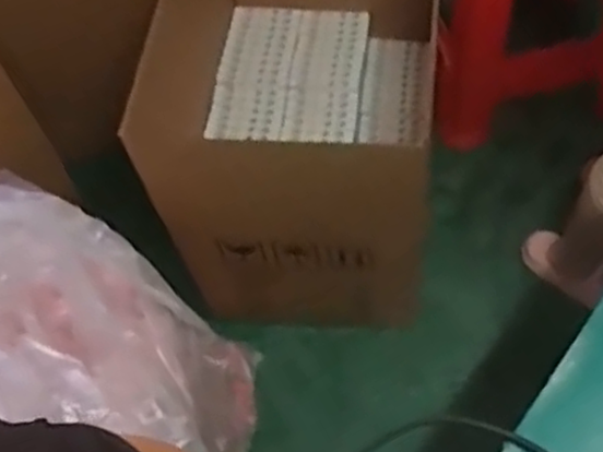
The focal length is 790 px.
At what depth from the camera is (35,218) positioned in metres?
1.008

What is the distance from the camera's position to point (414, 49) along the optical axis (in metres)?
1.496

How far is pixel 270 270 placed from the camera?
1325mm

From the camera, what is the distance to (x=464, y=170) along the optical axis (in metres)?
1.631

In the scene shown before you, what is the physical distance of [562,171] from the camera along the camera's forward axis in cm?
162.2

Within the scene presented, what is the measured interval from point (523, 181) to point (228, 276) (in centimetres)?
67.8

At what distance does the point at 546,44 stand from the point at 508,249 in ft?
1.310

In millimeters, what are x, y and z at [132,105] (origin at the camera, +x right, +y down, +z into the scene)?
(-208, -150, 1055)

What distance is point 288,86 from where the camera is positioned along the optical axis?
1.442 m

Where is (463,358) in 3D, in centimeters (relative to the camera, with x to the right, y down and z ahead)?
(29.4, 24.0, 138.6)

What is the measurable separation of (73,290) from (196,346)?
0.548ft

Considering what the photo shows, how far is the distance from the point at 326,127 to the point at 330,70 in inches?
4.61

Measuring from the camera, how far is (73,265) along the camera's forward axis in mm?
1024

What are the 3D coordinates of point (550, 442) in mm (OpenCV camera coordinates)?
(170, 149, 516)

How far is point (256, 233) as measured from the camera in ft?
4.013

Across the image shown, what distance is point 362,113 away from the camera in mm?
1426

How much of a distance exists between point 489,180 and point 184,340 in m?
0.859
